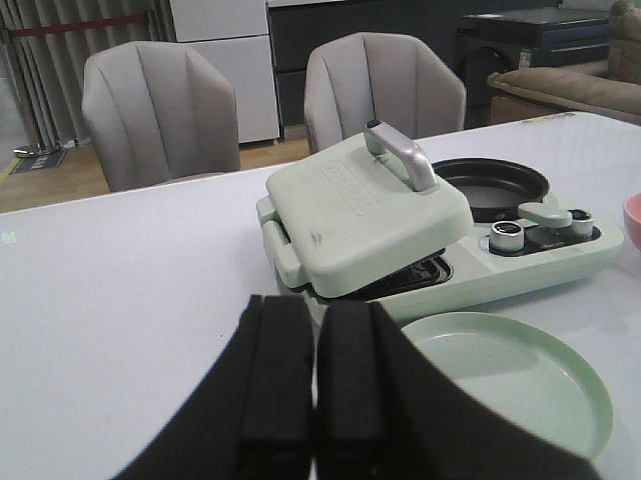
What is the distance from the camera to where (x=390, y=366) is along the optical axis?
0.08 m

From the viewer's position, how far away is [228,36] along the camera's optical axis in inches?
123.45

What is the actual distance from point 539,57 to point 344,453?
7.511 feet

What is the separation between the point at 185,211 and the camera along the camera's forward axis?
0.80 meters

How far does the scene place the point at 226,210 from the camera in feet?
2.60

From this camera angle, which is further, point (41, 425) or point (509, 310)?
point (509, 310)

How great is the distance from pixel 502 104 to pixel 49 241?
1.66 m

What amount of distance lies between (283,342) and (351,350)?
0.01 meters

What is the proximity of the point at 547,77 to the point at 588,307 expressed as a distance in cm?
147.8

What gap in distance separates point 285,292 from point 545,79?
1.58m

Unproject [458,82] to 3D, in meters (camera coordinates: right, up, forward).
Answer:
(0.387, 0.383, 1.395)

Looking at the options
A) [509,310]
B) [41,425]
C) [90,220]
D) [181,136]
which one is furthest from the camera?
[181,136]

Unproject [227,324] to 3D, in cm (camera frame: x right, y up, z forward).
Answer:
(-10.1, -11.5, 53.1)

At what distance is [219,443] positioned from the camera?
66mm

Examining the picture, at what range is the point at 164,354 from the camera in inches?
19.51

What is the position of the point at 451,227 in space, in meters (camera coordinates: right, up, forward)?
(0.117, -0.009, 0.442)

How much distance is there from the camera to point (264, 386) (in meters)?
0.08

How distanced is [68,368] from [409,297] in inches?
13.36

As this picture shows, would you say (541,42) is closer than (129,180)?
No

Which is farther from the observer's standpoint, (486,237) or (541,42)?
(541,42)

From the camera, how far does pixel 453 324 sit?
478mm

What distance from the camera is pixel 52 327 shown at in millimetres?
549

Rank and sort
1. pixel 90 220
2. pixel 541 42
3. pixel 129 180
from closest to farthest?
pixel 90 220 → pixel 129 180 → pixel 541 42
